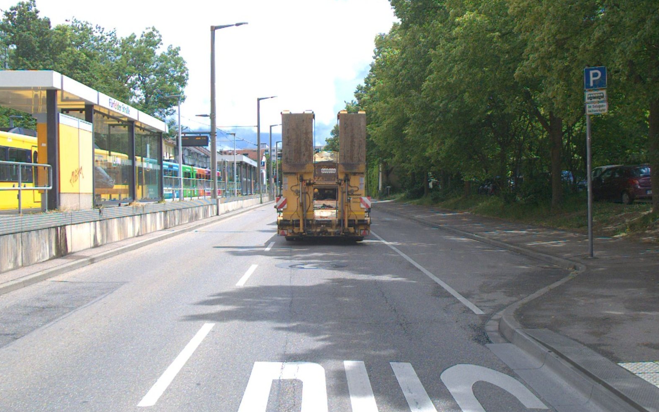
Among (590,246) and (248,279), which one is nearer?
(248,279)

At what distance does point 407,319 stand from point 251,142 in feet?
186

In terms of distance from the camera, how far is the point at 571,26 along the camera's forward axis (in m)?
15.5

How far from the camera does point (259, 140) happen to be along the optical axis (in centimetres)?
6368

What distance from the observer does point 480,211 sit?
33.2m

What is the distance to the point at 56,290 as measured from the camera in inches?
410

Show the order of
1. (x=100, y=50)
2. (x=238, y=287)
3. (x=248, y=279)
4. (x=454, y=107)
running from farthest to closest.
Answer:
(x=100, y=50) > (x=454, y=107) > (x=248, y=279) > (x=238, y=287)

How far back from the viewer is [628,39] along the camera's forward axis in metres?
12.5

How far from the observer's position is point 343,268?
1318 cm

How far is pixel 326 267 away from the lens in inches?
535

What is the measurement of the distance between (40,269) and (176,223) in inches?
501

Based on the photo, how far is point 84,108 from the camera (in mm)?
15782

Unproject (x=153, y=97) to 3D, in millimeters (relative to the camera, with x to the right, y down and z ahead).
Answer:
(-17530, -10297, 67113)

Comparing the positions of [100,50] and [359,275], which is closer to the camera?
[359,275]

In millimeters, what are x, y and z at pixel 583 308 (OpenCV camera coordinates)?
(3013, 1155, 8029)

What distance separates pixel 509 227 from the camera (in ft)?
77.0

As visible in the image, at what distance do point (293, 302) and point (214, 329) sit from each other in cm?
207

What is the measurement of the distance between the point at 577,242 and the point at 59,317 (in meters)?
13.2

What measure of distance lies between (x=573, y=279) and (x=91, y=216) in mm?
10363

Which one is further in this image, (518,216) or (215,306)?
(518,216)

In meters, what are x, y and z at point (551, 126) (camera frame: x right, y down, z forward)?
(8.79, -3.01, 26.63)

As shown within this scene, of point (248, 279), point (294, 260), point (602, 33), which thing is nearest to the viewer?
point (248, 279)

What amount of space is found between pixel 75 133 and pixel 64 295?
551cm
